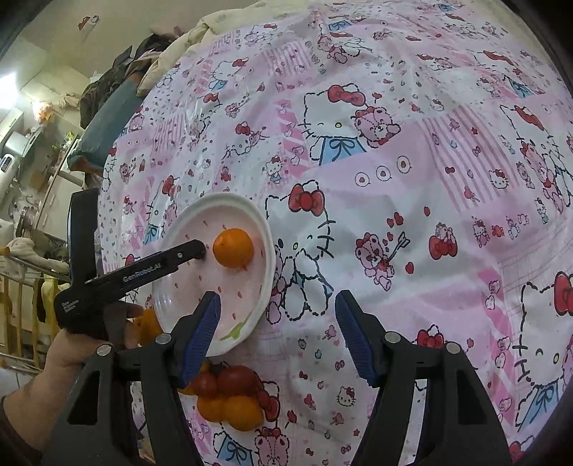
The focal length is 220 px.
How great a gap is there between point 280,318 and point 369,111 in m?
0.24

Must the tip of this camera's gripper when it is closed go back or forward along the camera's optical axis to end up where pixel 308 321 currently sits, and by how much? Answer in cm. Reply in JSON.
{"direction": "forward", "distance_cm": 5.4}

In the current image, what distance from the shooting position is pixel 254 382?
192 millimetres

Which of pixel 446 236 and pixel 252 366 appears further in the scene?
pixel 252 366

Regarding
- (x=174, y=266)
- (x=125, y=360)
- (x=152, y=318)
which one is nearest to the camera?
(x=125, y=360)

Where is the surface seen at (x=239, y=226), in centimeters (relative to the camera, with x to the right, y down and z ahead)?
(-4.5, -1.5, 26.1)

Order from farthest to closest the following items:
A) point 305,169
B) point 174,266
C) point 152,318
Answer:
point 152,318
point 305,169
point 174,266

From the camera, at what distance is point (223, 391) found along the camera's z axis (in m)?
0.18

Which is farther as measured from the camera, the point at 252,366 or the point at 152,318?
the point at 152,318

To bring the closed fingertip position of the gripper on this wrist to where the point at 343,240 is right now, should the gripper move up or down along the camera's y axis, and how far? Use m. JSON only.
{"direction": "up", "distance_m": 0.035}

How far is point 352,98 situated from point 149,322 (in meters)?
0.40

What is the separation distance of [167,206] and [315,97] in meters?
0.29

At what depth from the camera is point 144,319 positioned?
0.25 m

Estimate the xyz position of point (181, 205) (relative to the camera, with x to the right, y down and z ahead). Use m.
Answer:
(-0.153, -0.053, 0.323)

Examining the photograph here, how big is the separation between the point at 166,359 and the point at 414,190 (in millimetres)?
211

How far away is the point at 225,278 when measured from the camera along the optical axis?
0.26 m

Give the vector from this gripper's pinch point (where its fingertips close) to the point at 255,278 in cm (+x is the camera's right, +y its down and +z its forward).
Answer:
(-2.5, 0.6, 10.5)

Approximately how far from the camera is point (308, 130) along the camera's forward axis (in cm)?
25.0

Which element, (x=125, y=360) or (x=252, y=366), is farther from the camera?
(x=252, y=366)

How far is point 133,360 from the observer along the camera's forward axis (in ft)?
0.20

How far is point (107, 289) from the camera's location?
13.5 cm

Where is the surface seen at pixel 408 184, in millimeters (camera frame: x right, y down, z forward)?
(117, -49, 170)

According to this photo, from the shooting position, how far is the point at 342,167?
208mm

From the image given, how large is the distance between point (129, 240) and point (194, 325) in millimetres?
364

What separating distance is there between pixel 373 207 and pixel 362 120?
0.356 ft

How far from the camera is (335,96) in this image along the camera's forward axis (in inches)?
9.40

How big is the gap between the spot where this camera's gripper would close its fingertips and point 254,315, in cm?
7.9
